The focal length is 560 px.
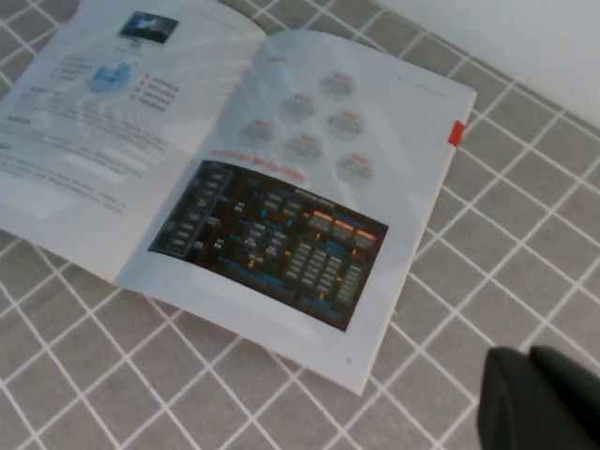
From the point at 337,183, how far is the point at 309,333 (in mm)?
133

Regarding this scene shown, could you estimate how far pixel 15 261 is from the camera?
46.0cm

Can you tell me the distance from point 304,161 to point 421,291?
15.0 cm

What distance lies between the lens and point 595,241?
435 millimetres

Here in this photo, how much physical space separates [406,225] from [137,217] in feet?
0.721

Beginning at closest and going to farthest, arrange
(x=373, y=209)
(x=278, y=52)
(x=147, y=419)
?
(x=147, y=419) < (x=373, y=209) < (x=278, y=52)

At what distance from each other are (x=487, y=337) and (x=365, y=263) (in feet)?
0.336

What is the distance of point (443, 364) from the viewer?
1.304 ft

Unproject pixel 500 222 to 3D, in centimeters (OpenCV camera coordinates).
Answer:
(16.2, -1.4, 44.8)

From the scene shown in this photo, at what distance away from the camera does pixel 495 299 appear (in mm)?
417

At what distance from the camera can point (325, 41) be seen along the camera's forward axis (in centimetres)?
54.8

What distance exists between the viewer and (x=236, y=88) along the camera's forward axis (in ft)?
1.753

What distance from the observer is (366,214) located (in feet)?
1.498

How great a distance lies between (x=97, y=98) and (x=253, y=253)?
0.234 m

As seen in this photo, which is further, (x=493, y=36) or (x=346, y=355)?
(x=493, y=36)

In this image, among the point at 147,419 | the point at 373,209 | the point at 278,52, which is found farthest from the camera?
the point at 278,52

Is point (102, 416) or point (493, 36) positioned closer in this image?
point (102, 416)

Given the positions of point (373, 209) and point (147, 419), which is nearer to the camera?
point (147, 419)

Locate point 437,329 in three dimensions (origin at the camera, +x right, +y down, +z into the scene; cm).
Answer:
(10.3, 6.5, 40.9)

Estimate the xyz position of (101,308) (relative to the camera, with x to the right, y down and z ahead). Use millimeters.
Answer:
(-148, 53, 435)

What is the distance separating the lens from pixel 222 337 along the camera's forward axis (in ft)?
1.369

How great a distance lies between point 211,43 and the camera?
22.25 inches

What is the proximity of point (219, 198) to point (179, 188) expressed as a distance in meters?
0.037
